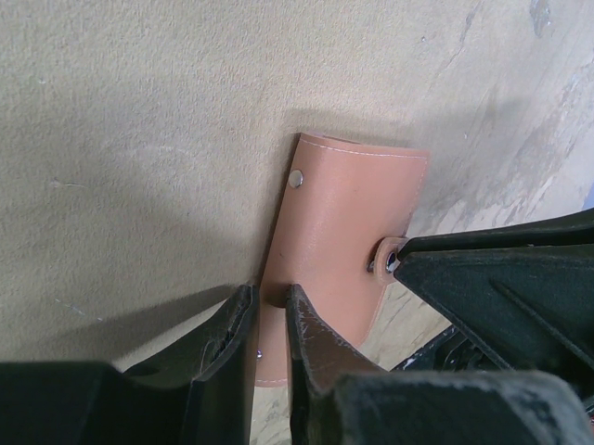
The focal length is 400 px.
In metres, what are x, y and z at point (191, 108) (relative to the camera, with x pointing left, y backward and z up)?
(0.030, -0.113, 0.032)

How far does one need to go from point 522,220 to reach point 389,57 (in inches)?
11.10

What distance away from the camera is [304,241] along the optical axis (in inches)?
5.66

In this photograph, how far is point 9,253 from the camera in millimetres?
96

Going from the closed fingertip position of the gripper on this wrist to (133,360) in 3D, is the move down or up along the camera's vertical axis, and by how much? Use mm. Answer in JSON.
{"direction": "down", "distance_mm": 20}

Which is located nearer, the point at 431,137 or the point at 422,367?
the point at 431,137

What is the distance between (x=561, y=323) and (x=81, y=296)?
16.4cm

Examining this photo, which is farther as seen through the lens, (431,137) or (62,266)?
(431,137)

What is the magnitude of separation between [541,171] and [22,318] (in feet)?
1.282

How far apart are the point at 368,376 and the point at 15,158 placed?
94mm

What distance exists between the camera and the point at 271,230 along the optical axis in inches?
6.07

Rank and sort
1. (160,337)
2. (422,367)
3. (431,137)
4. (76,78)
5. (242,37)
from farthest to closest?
(422,367), (431,137), (160,337), (242,37), (76,78)

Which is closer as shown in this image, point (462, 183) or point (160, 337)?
point (160, 337)

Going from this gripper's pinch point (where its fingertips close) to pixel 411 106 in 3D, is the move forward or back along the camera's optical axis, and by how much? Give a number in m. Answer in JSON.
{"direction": "forward", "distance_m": 0.036}

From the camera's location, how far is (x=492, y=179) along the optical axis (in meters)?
0.285

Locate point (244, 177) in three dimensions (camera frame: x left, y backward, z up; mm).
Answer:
(18, -136, 15)

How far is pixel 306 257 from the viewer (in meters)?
0.146

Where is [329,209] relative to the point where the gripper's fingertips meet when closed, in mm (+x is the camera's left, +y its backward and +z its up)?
(-21, 6, 31)

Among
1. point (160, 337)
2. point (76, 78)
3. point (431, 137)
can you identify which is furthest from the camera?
point (431, 137)

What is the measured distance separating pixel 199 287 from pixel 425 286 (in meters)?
0.092

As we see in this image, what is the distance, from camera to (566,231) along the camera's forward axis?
156 millimetres

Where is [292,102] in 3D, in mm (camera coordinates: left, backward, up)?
(1, -137, 41)

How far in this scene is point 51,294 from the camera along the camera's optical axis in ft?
0.349

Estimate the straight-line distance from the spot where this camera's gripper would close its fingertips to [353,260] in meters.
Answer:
0.039

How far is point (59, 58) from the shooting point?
0.088m

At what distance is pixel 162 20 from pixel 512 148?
26.6 centimetres

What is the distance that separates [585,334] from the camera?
0.144 metres
